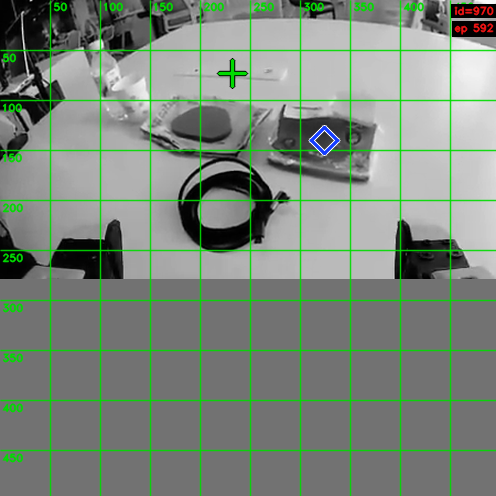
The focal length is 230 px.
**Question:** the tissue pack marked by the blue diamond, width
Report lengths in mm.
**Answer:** 82

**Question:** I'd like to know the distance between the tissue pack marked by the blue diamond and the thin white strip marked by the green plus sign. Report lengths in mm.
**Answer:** 336

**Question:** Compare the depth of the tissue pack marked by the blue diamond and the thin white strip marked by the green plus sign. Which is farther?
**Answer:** thin white strip

